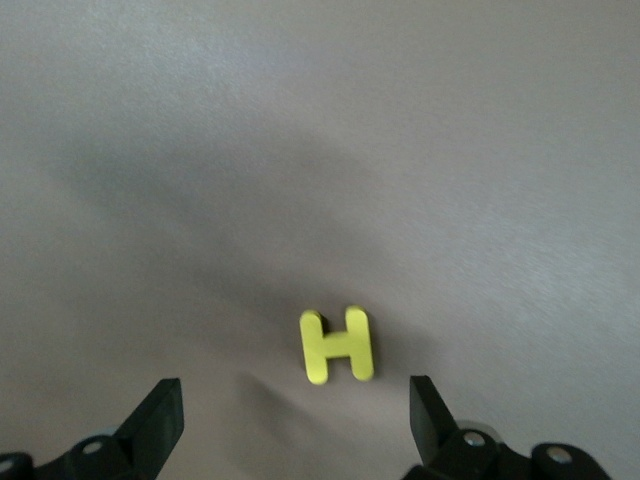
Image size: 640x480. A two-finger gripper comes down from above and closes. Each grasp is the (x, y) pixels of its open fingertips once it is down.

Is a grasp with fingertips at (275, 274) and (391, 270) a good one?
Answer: No

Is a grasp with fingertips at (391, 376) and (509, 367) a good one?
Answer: No

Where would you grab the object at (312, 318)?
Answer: [[281, 344], [395, 340]]

